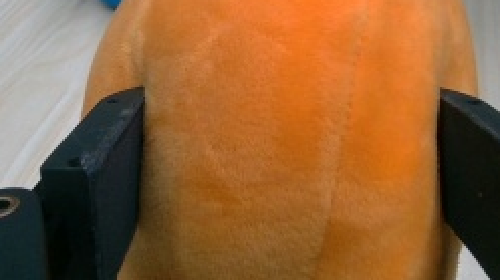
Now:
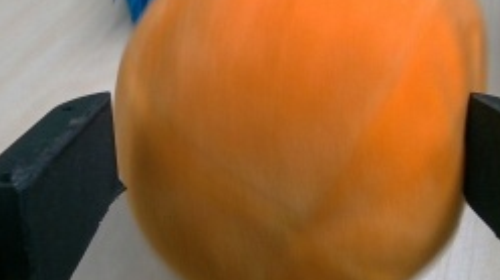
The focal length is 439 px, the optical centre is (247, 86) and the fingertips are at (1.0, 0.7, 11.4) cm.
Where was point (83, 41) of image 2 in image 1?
[48, 20]
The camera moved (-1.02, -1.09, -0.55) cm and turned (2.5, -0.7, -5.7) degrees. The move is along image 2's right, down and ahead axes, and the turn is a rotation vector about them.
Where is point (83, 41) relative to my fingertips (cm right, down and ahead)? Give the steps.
Same point in image 1: (48, 20)
Lens distortion: small
With the camera's turn undone = (48, 20) rotated by (-2.5, 0.7, 5.7) degrees = (62, 21)
Shift in x = 62 − 83 = -21 px
Pixels from centre = 62 − 247 = -185 px
Depth = (focal length × move right − pixels from centre × move ahead) ÷ shift = (439 × (-1.02) − (-185) × (-0.55)) ÷ (-21) = (-447.78 − 101.75) ÷ (-21) = -549.53 ÷ (-21) = 26.2 cm
Right of the camera = (x − centre x) × depth ÷ focal length = (83 − 247) × 26.2 ÷ 439 = -9.8 cm
Down from the camera = (y − centre y) × depth ÷ focal length = (41 − 86) × 26.2 ÷ 439 = -2.7 cm
From the fingertips = (right, down, depth) − fingertips = (-9.8, -2.7, 26.2) − (1.0, 0.7, 11.4) = (-10.8, -3.4, 14.8) cm
Between the fingers? no
